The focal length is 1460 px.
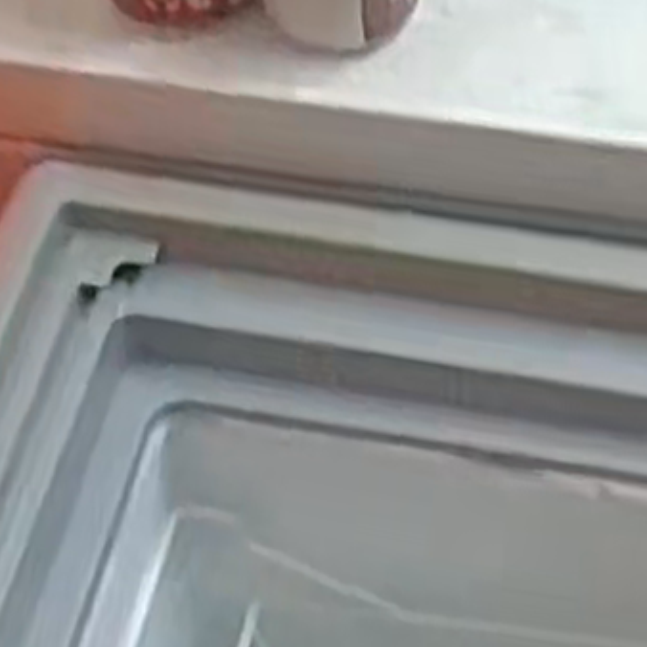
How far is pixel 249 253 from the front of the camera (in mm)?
590

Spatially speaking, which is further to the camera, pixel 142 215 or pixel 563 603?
pixel 563 603

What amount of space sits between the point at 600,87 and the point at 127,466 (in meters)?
0.25

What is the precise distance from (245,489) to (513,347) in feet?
0.49

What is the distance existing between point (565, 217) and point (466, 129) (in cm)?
6.5

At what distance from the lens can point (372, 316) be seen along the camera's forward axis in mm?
584

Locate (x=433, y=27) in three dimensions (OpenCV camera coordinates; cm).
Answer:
(4.4, -11.8, 58.3)

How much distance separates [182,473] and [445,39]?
0.738 feet

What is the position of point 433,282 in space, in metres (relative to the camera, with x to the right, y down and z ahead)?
(0.043, -0.016, 0.574)

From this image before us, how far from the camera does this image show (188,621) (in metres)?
0.78

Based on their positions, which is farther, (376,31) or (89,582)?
(89,582)

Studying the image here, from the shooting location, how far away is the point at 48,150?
2.071 feet

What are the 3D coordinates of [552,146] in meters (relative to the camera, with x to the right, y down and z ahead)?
(0.090, -0.069, 0.569)

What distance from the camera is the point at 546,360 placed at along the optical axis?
0.58 m

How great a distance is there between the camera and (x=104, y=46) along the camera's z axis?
1.946 ft

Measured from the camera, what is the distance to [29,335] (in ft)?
2.01

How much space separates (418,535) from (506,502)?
5.8cm

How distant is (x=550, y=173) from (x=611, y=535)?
0.513 feet

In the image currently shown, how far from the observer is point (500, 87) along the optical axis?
0.57m

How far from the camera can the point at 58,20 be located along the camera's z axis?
0.62 meters

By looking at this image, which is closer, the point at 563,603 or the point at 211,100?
the point at 211,100
